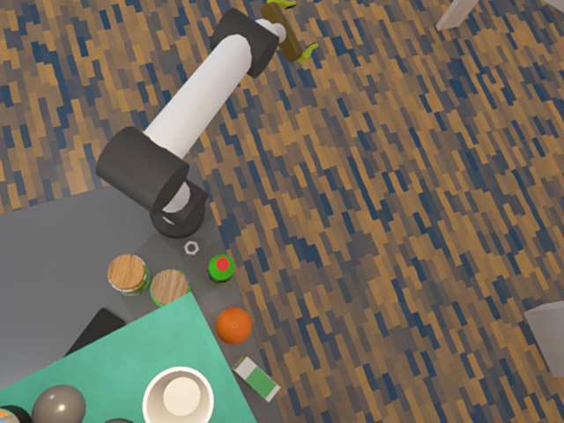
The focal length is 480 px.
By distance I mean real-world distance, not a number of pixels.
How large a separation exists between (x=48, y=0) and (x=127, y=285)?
1935 millimetres

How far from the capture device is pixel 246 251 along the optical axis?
2.16 meters

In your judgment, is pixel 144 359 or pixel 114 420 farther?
pixel 144 359

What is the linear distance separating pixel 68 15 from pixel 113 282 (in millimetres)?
1831

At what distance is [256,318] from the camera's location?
2078 mm

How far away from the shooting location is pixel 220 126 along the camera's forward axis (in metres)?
2.31

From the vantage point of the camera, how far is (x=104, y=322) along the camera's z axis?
112.4cm

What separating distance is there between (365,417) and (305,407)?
26.0cm

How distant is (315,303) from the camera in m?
2.14

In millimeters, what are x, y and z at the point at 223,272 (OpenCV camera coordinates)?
(-134, 140, 1106)

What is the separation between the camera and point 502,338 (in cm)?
222.8

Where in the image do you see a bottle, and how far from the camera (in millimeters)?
(221, 269), 1089 millimeters

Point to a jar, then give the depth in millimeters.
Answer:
(169, 286), 1080 millimeters

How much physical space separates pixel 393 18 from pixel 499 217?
1.22 m

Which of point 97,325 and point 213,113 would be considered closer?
point 213,113

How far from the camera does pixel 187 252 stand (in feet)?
3.92

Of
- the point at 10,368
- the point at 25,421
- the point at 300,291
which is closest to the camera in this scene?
the point at 25,421

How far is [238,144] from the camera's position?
2.30m

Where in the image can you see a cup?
(178, 397)

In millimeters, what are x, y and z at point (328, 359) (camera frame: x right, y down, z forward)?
(199, 635, 2076)
